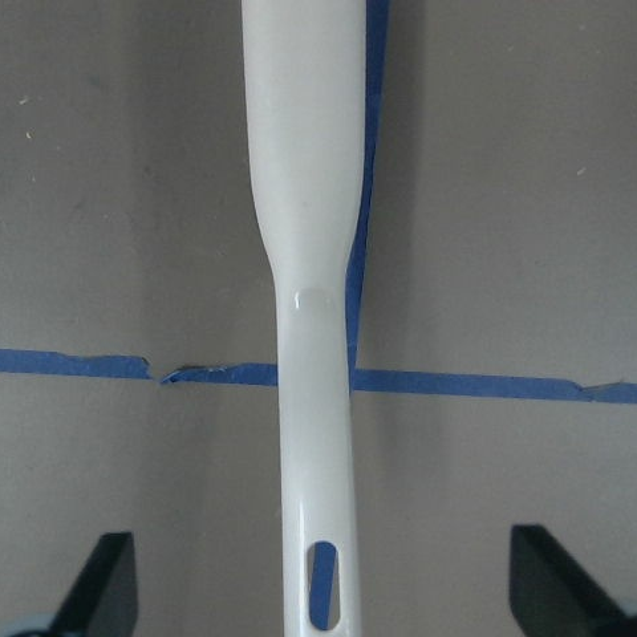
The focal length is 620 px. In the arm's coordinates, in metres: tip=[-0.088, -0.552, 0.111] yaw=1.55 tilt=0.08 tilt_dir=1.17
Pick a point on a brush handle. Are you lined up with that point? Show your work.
Brush handle: at (303, 45)
Spot straight below the gripper: (304, 495)
Error right in the image ≈ 0.005 m
Error up in the image ≈ 0.138 m
Image right, in the arm's axes = (cos(yaw), sin(yaw)) = (cos(1.55), sin(1.55)) = (0.021, 1.000)
Image up, in the arm's axes = (-sin(yaw), cos(yaw)) = (-1.000, 0.021)
Move = error right × image right + error up × image up = 0.005 × (0.021, 1.000) + 0.138 × (-1.000, 0.021) = (-0.138, 0.008) m
Goal = tip + move = (-0.088, -0.552) + (-0.138, 0.008) = (-0.226, -0.544) m
Length of the move = √((-0.138)² + 0.008²) = 0.138 m
Lined up (within 0.02 m)? 0.138 ≥ 0.02, so no
